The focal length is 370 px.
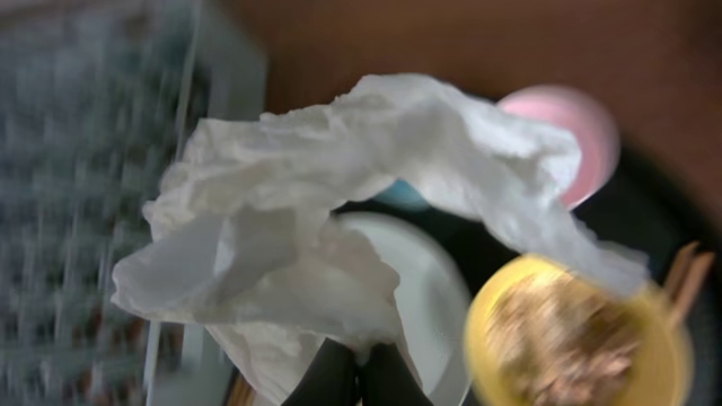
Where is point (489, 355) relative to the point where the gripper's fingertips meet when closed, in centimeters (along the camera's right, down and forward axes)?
(9.5, 7.7, 16.9)

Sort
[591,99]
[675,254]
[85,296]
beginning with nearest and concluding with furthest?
[675,254]
[591,99]
[85,296]

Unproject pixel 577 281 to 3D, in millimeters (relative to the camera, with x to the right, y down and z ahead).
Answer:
(154, 56, 255)

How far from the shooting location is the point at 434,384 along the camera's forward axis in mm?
280

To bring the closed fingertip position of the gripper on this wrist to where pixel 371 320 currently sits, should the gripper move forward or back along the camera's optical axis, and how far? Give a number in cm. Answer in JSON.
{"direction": "back", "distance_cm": 2.0}

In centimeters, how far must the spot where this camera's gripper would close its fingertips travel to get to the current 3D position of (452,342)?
21.5

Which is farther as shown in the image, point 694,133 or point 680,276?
point 694,133

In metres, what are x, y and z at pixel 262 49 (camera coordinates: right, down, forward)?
(-0.107, -0.171, 0.408)

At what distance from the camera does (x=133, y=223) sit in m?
0.392

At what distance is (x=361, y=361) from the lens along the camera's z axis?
7.4 cm

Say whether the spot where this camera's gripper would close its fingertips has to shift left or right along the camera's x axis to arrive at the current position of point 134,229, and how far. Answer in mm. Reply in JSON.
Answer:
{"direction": "left", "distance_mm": 239}

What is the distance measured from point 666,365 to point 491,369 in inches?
3.93

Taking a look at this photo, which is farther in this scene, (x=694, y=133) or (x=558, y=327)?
(x=694, y=133)

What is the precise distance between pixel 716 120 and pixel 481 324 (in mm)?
231

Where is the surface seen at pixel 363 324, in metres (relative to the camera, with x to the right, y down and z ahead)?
(0.001, 0.025, 0.074)

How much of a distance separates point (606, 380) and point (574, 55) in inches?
9.94

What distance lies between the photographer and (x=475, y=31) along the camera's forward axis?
0.340m

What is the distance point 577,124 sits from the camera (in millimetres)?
217

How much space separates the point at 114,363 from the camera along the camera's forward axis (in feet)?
1.182

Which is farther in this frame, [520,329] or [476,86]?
[476,86]

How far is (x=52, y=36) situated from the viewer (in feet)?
1.328

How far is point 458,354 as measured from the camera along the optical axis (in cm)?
27.7

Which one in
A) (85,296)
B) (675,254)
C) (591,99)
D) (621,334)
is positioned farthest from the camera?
(85,296)

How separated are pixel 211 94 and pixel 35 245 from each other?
0.280 metres

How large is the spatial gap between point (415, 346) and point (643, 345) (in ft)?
0.490

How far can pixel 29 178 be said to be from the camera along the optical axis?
0.418 m
